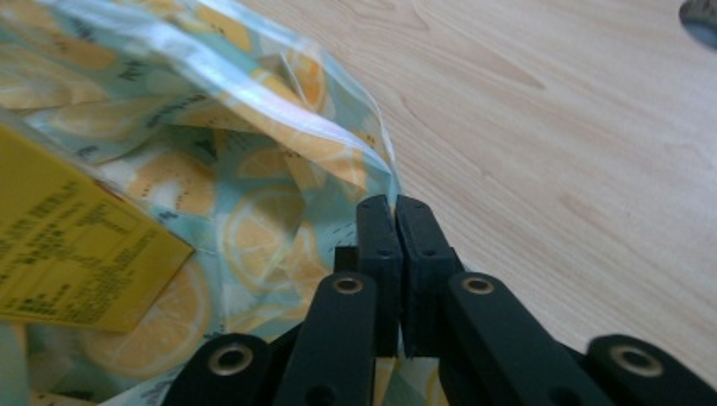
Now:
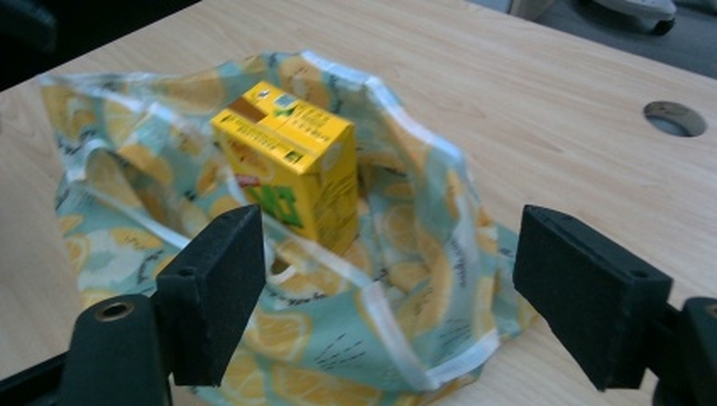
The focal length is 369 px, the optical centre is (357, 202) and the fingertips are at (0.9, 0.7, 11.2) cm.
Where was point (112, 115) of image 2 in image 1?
out of view
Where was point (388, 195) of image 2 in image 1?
[243, 176]
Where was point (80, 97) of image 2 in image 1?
out of view
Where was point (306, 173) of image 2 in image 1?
out of view
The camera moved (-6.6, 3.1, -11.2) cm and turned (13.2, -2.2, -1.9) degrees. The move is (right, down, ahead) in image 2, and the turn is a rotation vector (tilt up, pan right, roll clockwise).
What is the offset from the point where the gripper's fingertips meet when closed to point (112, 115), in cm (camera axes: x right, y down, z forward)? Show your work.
Same point in image 1: out of view, so can't triangulate
Depth by eye ≈ 22.8 cm
Right of the camera ≈ -15.3 cm
Down from the camera ≈ -5.4 cm
Offset = (right, down, depth) − fingertips = (-15.3, -5.4, 22.8) − (0.9, 0.7, 11.2) = (-16.2, -6.1, 11.6) cm
Between the fingers? no
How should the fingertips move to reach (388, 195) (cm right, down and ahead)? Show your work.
Same point in image 1: (243, 176)
Lens distortion: small
Corrected for the turn = (243, 176) rotated by (-13.2, 2.2, 1.9) degrees = (257, 258)
Parallax in x = 257 − 388 = -131 px
Pixels from centre = 257 − 357 = -100 px
Depth = (focal length × move right − pixels from centre × move ahead) ÷ parallax = (369 × (-6.6) − (-100) × (-11.2)) ÷ (-131) = (-2435.4 − 1120) ÷ (-131) = -3555.4 ÷ (-131) = 27.1 cm
Right of the camera = (x − centre x) × depth ÷ focal length = (388 − 357) × 27.1 ÷ 369 = 2.3 cm
Down from the camera = (y − centre y) × depth ÷ focal length = (195 − 202) × 27.1 ÷ 369 = -0.5 cm
Offset = (right, down, depth) − fingertips = (2.3, -0.5, 27.1) − (0.9, 0.7, 11.2) = (1.4, -1.2, 15.9) cm
Between the fingers? no
